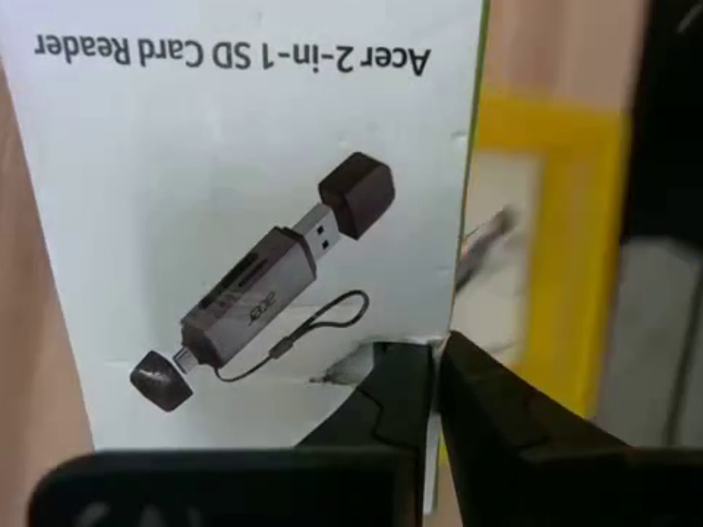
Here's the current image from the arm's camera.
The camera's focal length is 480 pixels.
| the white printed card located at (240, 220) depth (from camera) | 8.7 centimeters |
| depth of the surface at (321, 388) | 9.8 centimeters |
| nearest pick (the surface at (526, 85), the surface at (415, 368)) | the surface at (415, 368) |
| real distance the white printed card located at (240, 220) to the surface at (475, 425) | 5.3 centimeters |
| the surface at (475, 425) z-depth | 7.1 centimeters |
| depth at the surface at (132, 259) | 9.1 centimeters |
